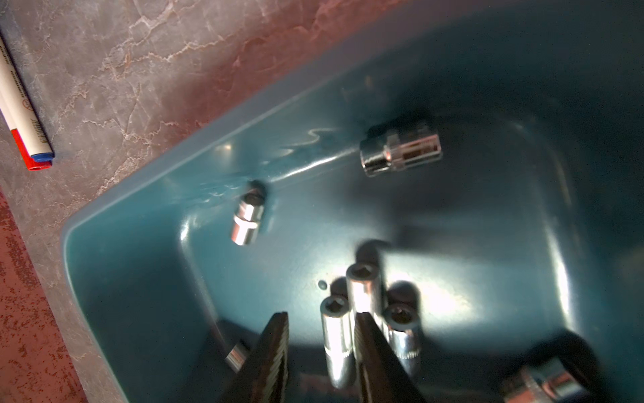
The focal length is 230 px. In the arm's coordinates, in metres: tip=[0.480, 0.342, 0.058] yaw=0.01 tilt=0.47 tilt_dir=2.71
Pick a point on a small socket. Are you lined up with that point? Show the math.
Small socket: pixel (334, 308)
Spot straight below the gripper: (346, 277)
Offset right in the image ≈ -0.003 m
Offset up in the image ≈ -0.013 m
Image right, in the arm's axes = (cos(yaw), sin(yaw)) = (cos(0.01), sin(0.01)) = (1.000, 0.010)
Image up, in the arm's axes = (-sin(yaw), cos(yaw)) = (-0.010, 1.000)
Move = offset right × image right + offset up × image up = -0.003 × (1.000, 0.010) + (-0.013) × (-0.010, 1.000) = (-0.003, -0.013) m
Goal = tip + move = (0.480, 0.342) + (-0.003, -0.013) = (0.477, 0.329) m
Distance to move = √((-0.003)² + (-0.013)²) = 0.013 m
Lined up (within 0.02 m)? 0.013 < 0.02, so yes
